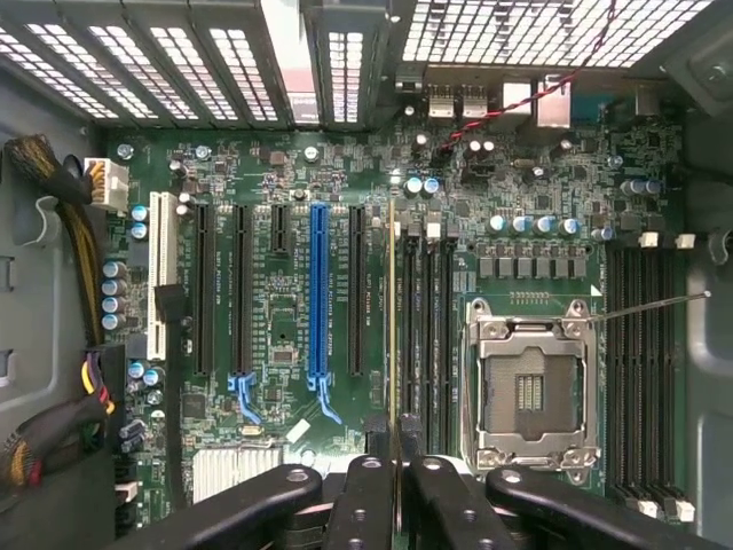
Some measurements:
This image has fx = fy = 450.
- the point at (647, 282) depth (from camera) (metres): 0.248
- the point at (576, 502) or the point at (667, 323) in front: point at (576, 502)
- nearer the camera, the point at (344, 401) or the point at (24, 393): point at (24, 393)
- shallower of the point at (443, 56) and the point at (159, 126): point at (443, 56)
